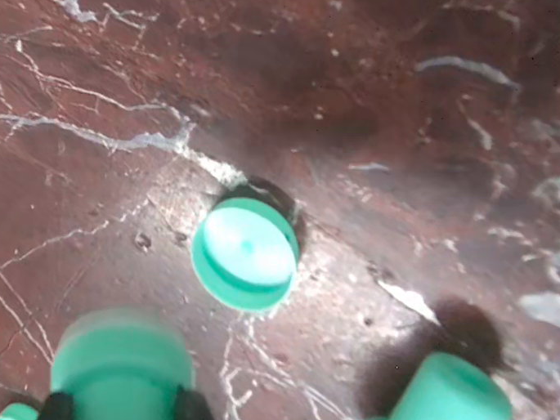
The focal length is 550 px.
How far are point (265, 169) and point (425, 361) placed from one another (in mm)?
52

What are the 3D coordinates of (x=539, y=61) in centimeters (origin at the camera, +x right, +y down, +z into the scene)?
(4.8, -2.8, 12.2)

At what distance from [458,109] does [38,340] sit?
0.15 m

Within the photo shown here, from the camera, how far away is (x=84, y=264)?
16.8 centimetres

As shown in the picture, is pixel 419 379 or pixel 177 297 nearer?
pixel 419 379

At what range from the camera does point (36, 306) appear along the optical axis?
17.9 centimetres

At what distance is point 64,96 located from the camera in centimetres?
14.6

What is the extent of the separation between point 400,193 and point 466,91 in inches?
0.98

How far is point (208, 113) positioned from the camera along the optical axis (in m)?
0.14

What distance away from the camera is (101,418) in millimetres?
86

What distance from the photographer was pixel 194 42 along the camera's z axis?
0.13 meters

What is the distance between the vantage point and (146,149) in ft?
0.48

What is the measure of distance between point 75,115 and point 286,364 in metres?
0.09

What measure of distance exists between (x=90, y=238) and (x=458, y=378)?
98 mm

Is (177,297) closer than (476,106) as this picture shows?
No

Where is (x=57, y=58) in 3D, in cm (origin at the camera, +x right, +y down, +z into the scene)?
(-6.2, -3.9, 14.2)

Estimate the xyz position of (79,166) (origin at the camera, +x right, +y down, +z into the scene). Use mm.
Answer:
(-59, -11, 154)

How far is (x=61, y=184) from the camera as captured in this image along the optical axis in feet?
0.52

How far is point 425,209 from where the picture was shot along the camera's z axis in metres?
0.14

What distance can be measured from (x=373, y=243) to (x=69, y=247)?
88mm
